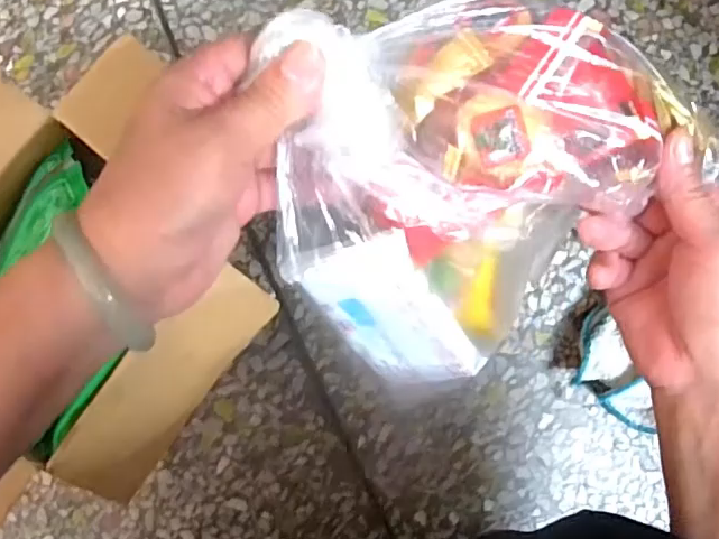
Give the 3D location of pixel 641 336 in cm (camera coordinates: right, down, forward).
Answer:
(12.8, 2.9, 29.4)

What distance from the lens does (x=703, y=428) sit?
0.274 meters

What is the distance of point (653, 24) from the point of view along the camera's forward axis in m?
0.551

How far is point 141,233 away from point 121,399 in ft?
0.541

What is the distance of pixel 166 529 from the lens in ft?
1.702

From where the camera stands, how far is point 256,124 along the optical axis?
0.240 metres

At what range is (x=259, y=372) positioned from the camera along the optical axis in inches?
20.86

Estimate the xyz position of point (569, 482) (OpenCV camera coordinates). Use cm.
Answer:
(17.5, 17.7, 53.8)

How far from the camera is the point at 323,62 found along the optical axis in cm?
24.4

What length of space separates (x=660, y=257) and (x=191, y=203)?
0.213 metres

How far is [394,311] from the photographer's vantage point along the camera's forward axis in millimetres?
301

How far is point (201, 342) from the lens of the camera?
37.4cm

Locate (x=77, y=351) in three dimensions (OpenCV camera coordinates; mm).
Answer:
(-97, 26, 220)

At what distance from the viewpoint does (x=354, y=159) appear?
0.264 meters
